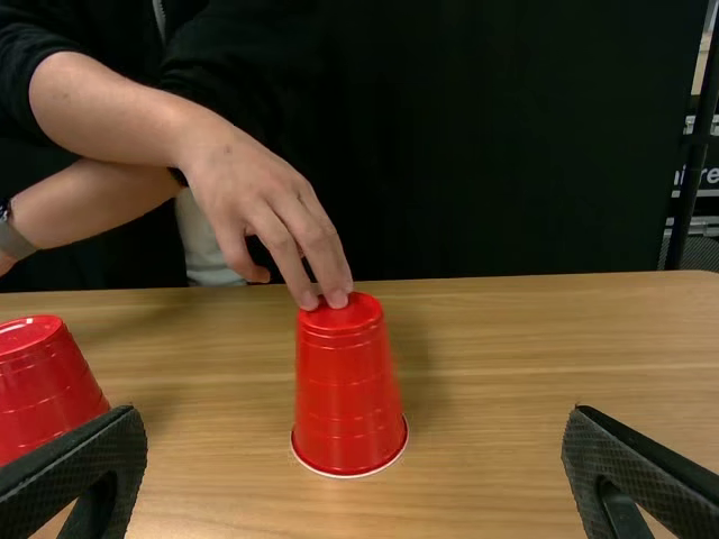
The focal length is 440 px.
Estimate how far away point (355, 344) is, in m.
0.287
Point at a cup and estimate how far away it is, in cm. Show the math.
Pixel: (351, 426)
Edges: (349, 297), (349, 476)
Size in the image = 476 - 297 = 179 px
Actual size: about 13.1 cm
Depth = focal length * actual size / size in the image = 440 * 13.1 / 179 = 32.2 cm
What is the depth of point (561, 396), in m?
0.385
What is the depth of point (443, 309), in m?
0.553
